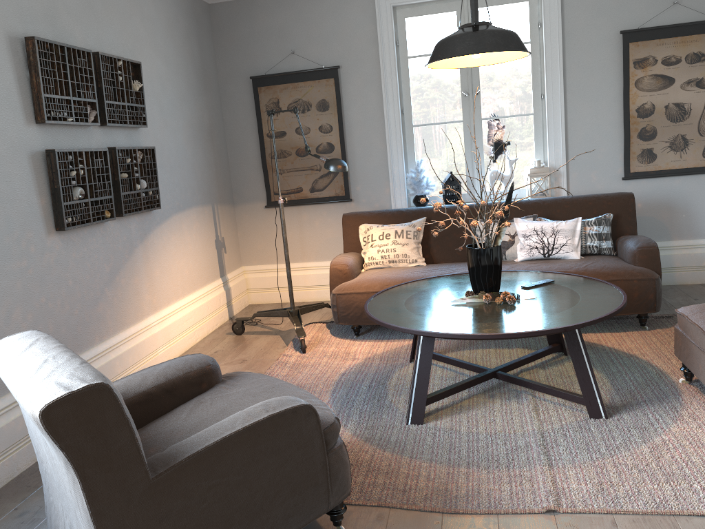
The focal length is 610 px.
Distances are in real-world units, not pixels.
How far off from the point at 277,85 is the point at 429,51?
1.31m

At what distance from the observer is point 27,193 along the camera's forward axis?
117 inches

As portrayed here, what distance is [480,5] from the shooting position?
16.0 feet

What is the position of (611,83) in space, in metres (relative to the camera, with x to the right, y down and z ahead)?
(2.03, -1.38, 4.77)

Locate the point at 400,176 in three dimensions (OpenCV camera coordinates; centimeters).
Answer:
(41, -71, 520)

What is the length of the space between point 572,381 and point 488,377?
1.43 feet

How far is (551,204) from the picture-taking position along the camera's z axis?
14.6 ft

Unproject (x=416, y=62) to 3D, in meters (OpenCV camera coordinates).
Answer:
(0.53, -1.64, 5.06)

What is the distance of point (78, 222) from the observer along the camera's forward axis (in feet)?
10.7

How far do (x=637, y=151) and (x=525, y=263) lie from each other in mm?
1537

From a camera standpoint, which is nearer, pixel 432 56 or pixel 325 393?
pixel 432 56

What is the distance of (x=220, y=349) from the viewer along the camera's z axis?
4339 mm

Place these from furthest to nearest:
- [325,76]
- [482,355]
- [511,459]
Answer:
[325,76] → [482,355] → [511,459]

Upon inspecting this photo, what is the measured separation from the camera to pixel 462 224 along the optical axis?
10.4 ft

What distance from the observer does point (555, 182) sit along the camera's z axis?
4.97 meters

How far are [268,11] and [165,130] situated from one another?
1.55 metres

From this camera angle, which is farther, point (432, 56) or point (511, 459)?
point (432, 56)

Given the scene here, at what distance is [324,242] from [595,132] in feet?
7.94

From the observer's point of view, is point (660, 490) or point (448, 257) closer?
point (660, 490)

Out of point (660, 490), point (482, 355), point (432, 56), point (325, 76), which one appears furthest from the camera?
point (325, 76)

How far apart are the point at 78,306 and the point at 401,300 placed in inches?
68.4

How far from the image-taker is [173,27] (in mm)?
4560

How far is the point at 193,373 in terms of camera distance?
2.32 m
